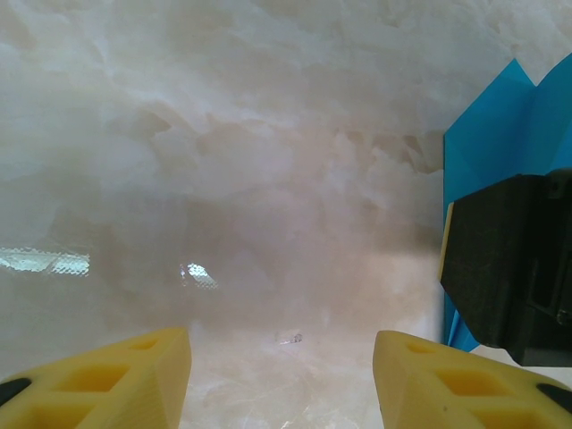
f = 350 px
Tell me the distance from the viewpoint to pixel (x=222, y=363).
14.3 cm.
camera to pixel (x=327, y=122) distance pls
17.4 cm.
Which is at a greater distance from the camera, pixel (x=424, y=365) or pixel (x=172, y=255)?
Pixel (x=172, y=255).
